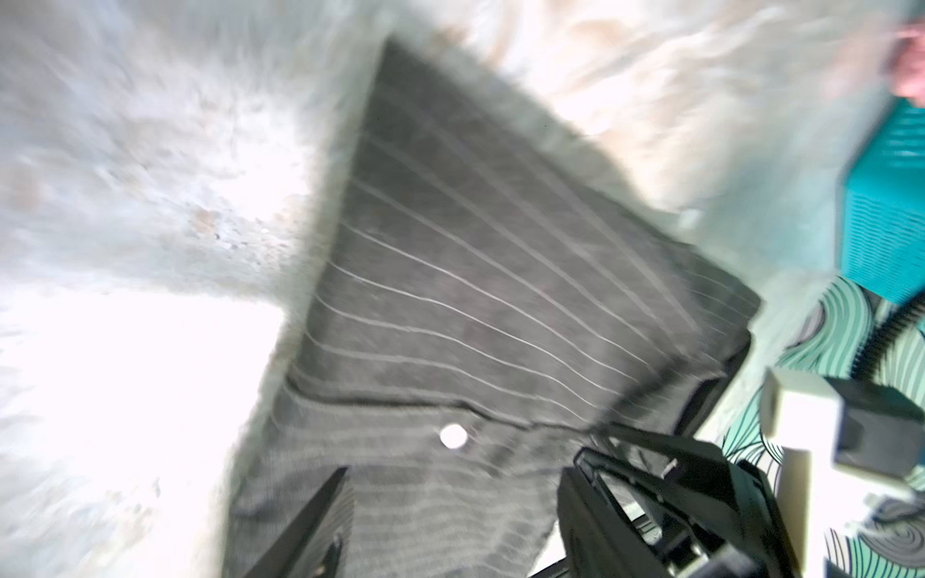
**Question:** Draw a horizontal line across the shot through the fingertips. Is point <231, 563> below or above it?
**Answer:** Below.

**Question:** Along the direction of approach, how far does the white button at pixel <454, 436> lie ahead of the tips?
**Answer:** Roughly 54 millimeters.

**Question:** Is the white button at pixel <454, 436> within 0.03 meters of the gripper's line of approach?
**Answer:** No.

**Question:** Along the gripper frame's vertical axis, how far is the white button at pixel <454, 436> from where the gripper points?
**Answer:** 43 millimeters down.

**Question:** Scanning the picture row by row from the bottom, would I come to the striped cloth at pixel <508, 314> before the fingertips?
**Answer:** No.

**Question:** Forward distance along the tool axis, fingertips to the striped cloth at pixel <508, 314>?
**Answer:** Roughly 69 millimeters.

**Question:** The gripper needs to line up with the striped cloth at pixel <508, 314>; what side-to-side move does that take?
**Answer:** 26 millimeters to the right.

